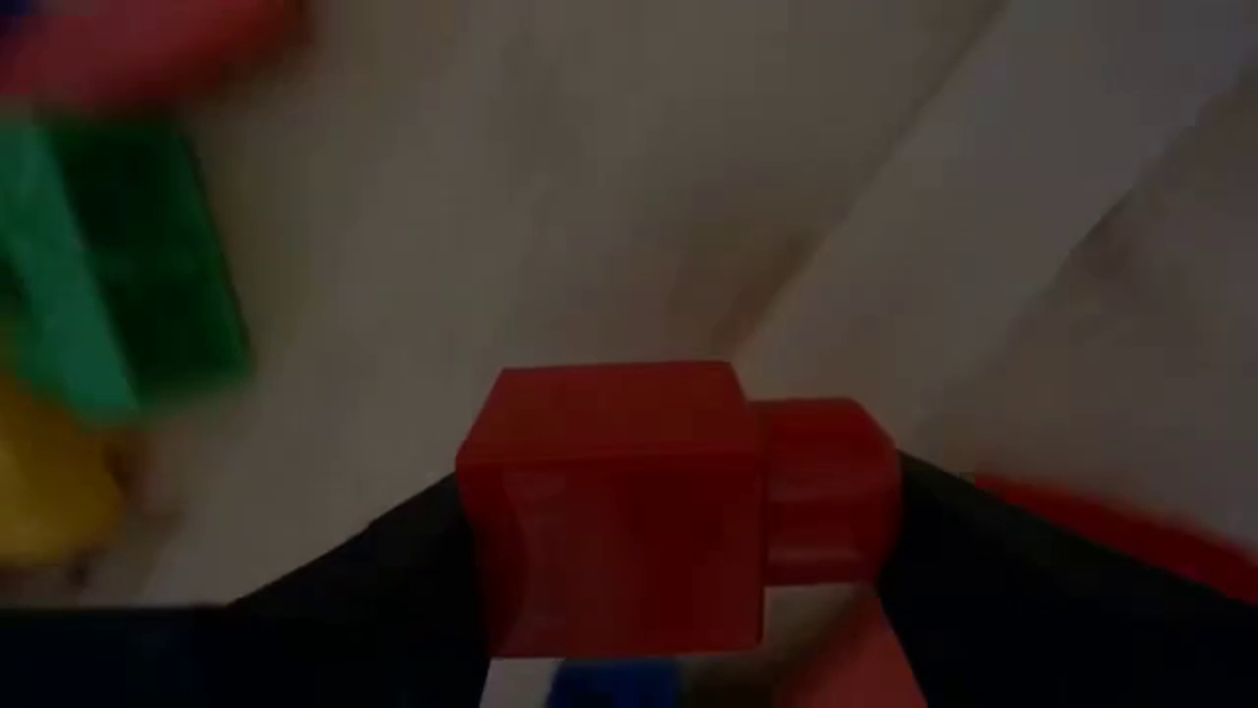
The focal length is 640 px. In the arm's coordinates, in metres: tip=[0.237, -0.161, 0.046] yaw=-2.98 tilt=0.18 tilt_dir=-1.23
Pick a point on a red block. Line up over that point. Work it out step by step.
Red block: at (620, 500)
Where the gripper would land: (692, 471)
Gap right in the picture ~ -0.011 m
Gap up in the picture ~ 0.007 m (as if seen from straight overhead; perspective puts the point's pixel below the landing spot)
Picture right, in the arm's axes = (cos(yaw), sin(yaw)) = (cos(-2.98), sin(-2.98)) = (-0.987, -0.161)
Picture up, in the arm's axes = (-sin(yaw), cos(yaw)) = (0.161, -0.987)
Move = gap right * picture right + gap up * picture up = -0.011 * (-0.987, -0.161) + 0.007 * (0.161, -0.987) = (0.012, -0.005) m
Goal = tip + move = (0.237, -0.161) + (0.012, -0.005) = (0.249, -0.166) m
Distance to move = sqrt(0.012**2 + (-0.005)**2) = 0.013 m
Lined up before moving (within 0.02 m)? 0.013 < 0.02, so yes
